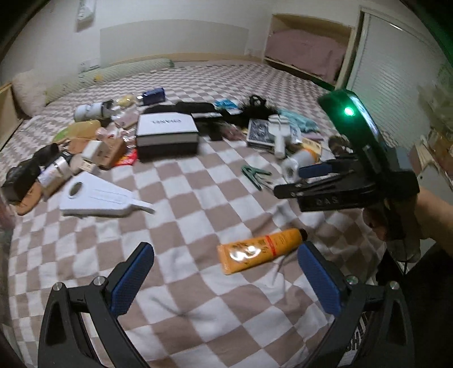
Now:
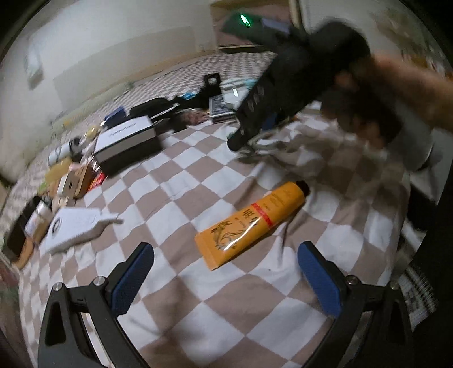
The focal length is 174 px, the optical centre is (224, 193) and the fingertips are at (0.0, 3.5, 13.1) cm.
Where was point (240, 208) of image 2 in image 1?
[255, 235]
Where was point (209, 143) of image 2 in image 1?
[241, 167]
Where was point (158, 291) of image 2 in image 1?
[181, 280]
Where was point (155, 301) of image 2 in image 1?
[177, 287]
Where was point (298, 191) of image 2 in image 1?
[299, 237]
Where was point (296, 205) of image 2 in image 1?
[295, 246]
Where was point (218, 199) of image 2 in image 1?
[240, 222]
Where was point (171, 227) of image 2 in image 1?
[199, 232]
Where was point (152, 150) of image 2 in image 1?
[188, 151]
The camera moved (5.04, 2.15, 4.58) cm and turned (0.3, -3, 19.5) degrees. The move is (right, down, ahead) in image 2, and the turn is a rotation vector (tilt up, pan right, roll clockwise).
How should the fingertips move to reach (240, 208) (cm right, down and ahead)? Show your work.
In image 1: (255, 235)
Lens distortion: small
With the camera's turn undone = (255, 235) rotated by (-0.3, 3, -19.5) degrees = (277, 222)
Disparity in x = 277 - 240 = 37 px
Pixels from centre = 277 - 224 = 53 px
Depth = (focal length · move right - pixels from centre · move ahead) / disparity = (174 · 5.04 - 53 · 4.58) / 37 = (876.96 - 242.74) / 37 = 634.22 / 37 = 17.1 cm
Right of the camera = (x - centre x) · depth / focal length = (240 - 224) · 17.1 / 174 = 1.6 cm
Down from the camera = (y - centre y) · depth / focal length = (208 - 193) · 17.1 / 174 = 1.5 cm
From the fingertips = (right, down, depth) - fingertips = (1.6, 1.5, 17.1) - (0.0, 3.5, 13.1) = (1.6, -2.0, 4.0) cm
Between the fingers? no
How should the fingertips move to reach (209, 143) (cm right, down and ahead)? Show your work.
In image 1: (241, 167)
Lens distortion: small
With the camera's turn undone = (241, 167) rotated by (-0.3, 3, -19.5) degrees = (240, 162)
Disparity in x = 240 - 209 = 31 px
Pixels from centre = 240 - 224 = 16 px
Depth = (focal length · move right - pixels from centre · move ahead) / disparity = (174 · 5.04 - 16 · 4.58) / 31 = (876.96 - 73.28) / 31 = 803.68 / 31 = 25.9 cm
Right of the camera ≈ -2.3 cm
Down from the camera ≈ -7.8 cm
From the fingertips = (right, down, depth) - fingertips = (-2.3, -7.8, 25.9) - (0.0, 3.5, 13.1) = (-2.3, -11.3, 12.8) cm
Between the fingers? no
